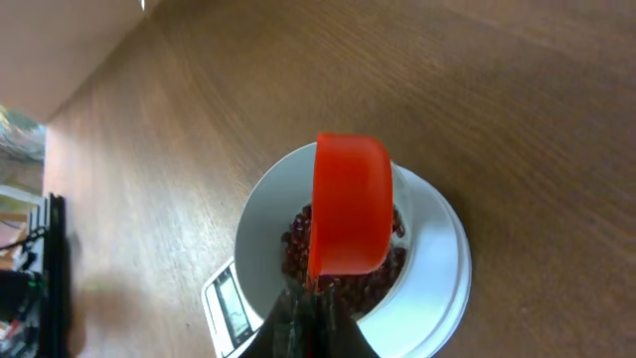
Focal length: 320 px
For point x=155, y=154 versus point x=36, y=79, the deeper object is point x=36, y=79.
In the comparison between point x=531, y=78 and point x=432, y=240, the closer to the camera is point x=432, y=240.
In camera coordinates, point x=289, y=235 has a depth of 24.1 cm.
From the lens, point x=187, y=66 is about 56.0 cm away.
The range from the camera to point x=194, y=54 is 56.8 cm.
